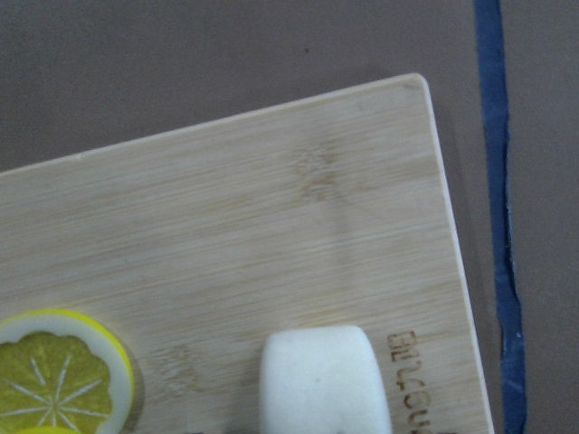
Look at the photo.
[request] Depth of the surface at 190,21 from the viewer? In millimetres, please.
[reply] 151
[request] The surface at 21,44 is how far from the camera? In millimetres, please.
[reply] 151
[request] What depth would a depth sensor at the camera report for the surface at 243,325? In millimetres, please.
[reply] 146
